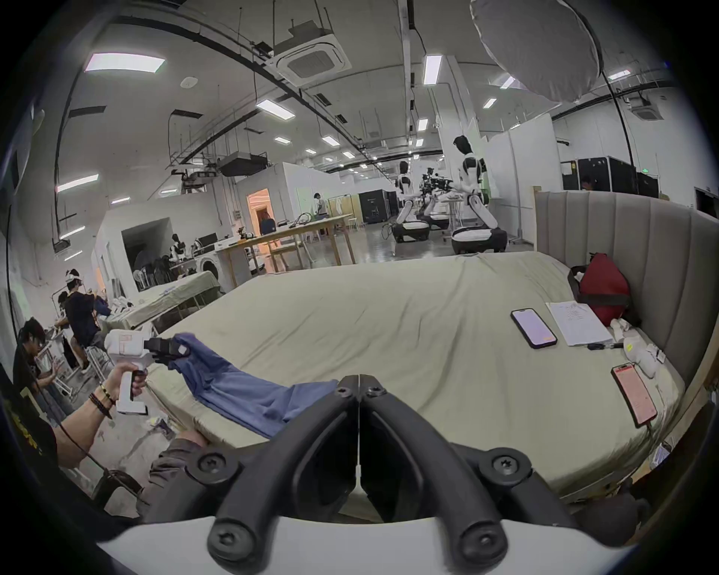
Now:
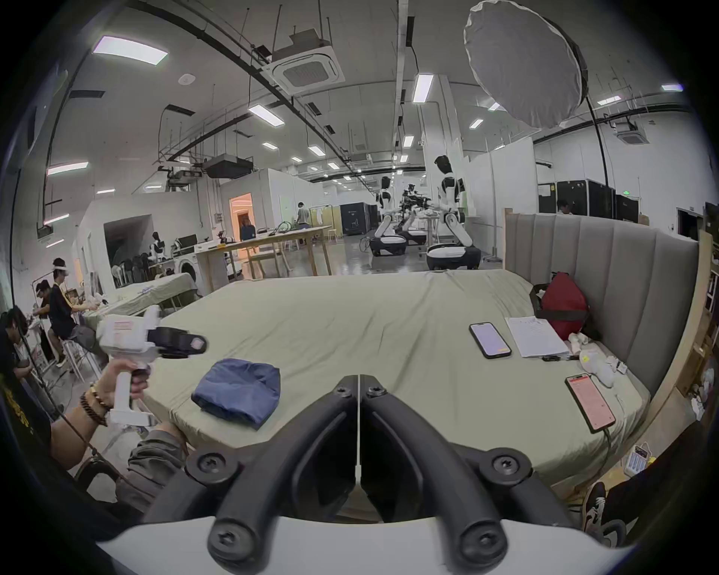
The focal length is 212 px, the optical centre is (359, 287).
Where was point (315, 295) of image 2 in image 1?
[342, 285]
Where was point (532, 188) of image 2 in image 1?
[555, 166]
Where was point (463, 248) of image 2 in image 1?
[489, 231]
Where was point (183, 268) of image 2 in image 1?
[205, 267]
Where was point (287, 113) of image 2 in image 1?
[297, 106]
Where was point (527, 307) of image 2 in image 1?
[566, 291]
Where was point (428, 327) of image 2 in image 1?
[468, 315]
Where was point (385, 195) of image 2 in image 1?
[405, 180]
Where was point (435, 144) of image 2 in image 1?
[450, 126]
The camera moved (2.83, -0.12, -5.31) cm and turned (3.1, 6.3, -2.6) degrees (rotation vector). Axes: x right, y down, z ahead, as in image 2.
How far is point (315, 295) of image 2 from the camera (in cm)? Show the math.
Match in image 1: (342, 285)
Lens distortion: small
Without the rotation = (342, 285) rotated by (-3.1, -6.3, 2.6) degrees = (318, 295)
Shift in x = 318 - 315 = 3 px, too small to triangulate
Depth by eye ≈ 104.3 cm
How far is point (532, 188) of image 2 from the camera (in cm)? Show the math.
Match in image 1: (555, 166)
Lens distortion: too large to triangulate
Depth by eye ≈ 183.0 cm
